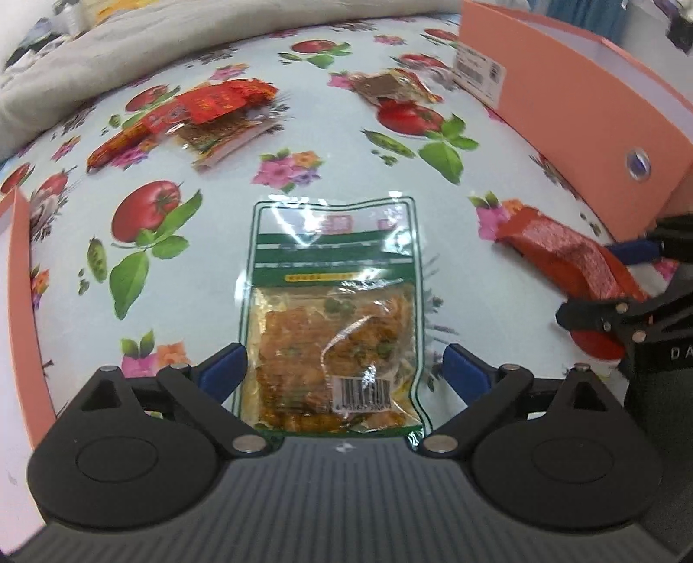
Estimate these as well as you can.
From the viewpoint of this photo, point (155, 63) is 38.1 centimeters away.
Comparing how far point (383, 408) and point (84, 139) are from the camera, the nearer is point (383, 408).
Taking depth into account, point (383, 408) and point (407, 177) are 17.1 centimeters apart.
